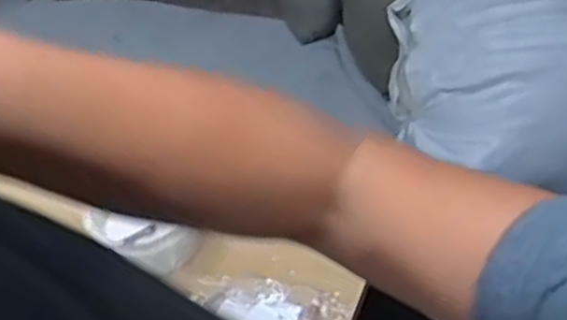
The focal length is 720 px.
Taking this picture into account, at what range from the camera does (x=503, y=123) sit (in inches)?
52.84

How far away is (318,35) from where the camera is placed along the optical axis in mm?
2263

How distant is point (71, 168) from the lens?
0.303 m

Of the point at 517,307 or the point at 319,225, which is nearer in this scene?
the point at 517,307

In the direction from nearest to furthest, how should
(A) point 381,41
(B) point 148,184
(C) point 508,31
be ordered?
(B) point 148,184
(C) point 508,31
(A) point 381,41

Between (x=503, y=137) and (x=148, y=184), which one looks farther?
(x=503, y=137)

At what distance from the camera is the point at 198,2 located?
266.3cm

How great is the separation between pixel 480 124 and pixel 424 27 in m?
0.232

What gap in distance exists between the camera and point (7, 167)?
0.976ft

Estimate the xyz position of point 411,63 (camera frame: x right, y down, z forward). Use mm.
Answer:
(260, -196, 1442)

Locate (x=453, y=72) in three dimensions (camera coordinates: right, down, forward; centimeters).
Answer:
(32.8, -16.9, 136.7)

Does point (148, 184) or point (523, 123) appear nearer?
point (148, 184)

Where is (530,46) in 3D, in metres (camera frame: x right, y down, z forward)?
(0.460, -0.211, 1.304)

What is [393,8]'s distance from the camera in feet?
4.963

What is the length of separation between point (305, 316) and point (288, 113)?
13.81 inches

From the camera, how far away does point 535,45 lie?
1303mm

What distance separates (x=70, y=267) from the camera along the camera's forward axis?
255 millimetres

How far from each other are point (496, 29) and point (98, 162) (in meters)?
1.140

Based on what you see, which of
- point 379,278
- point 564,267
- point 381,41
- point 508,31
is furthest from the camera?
point 381,41

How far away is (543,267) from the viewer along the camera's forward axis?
0.278 meters

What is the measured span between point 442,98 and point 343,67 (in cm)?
86.5

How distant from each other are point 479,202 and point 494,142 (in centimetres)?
107.9

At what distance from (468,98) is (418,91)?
121mm
